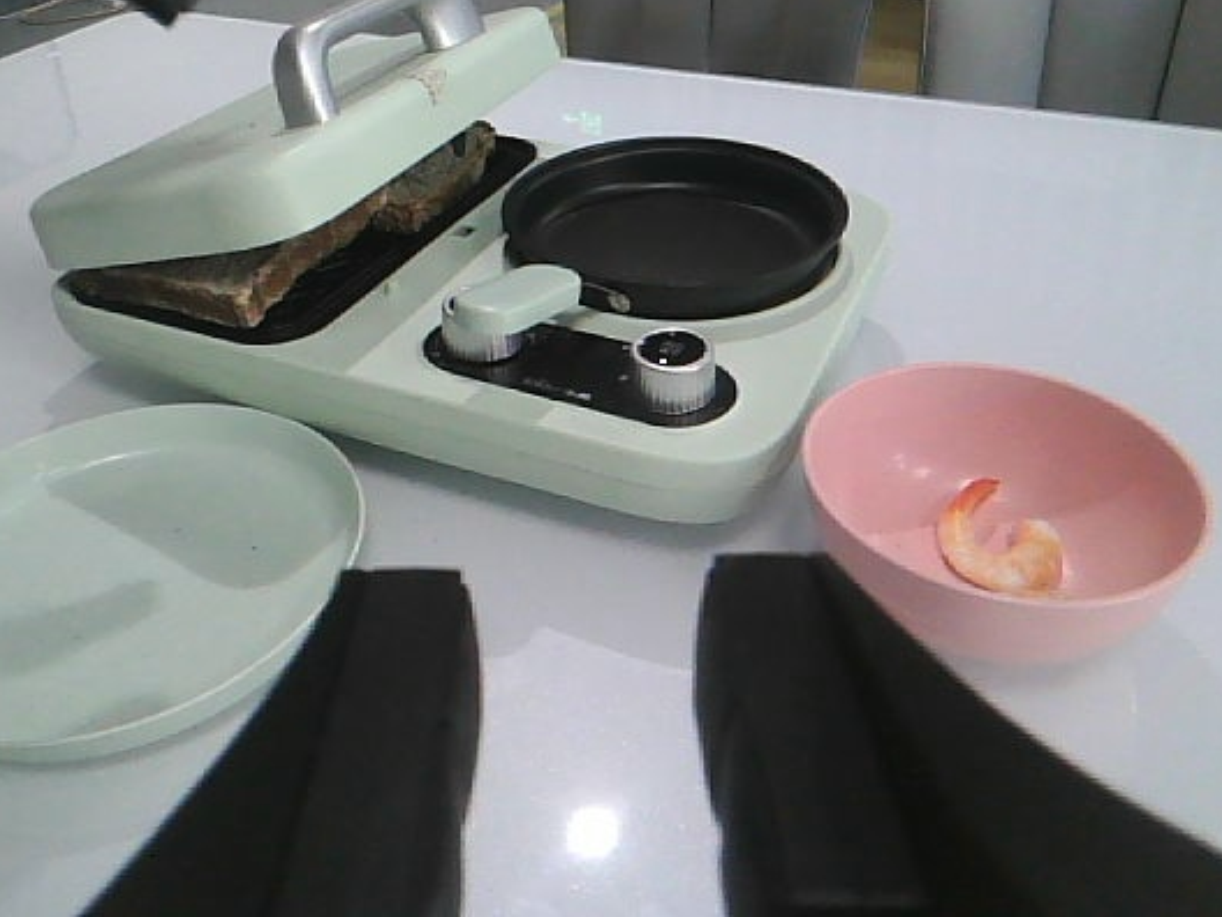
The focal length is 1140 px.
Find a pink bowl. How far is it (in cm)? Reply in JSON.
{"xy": [894, 443], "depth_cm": 45.1}
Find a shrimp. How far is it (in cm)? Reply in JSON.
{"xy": [1026, 568], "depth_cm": 41.7}
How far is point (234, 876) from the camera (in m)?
0.07
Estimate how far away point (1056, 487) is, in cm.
44.1
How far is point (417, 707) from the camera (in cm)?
8.6
